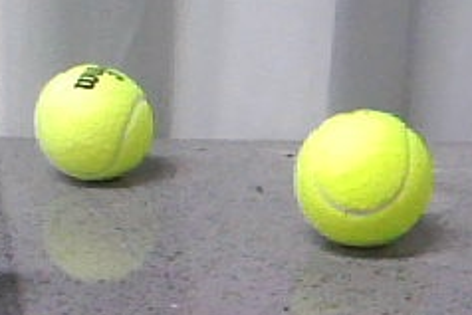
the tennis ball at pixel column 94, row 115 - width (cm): 6.7
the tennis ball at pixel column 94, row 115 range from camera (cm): 54.1
